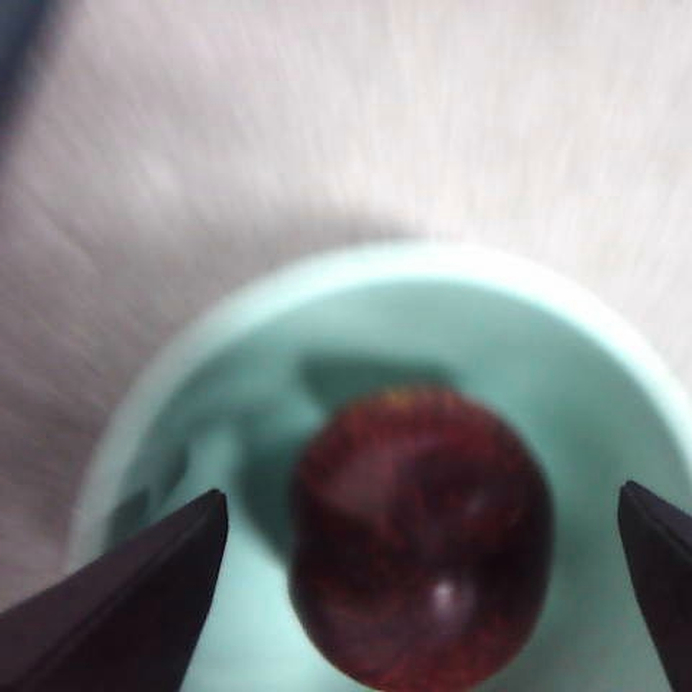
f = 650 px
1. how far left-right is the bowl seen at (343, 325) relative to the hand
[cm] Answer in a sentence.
With respect to the gripper tips, the lateral displacement of the bowl seen at (343, 325) is 2 cm left.
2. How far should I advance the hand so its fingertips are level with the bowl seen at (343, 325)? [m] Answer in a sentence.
Along the gripper's pointing direction, the bowl seen at (343, 325) lies ahead of the fingertips by 0.04 m.
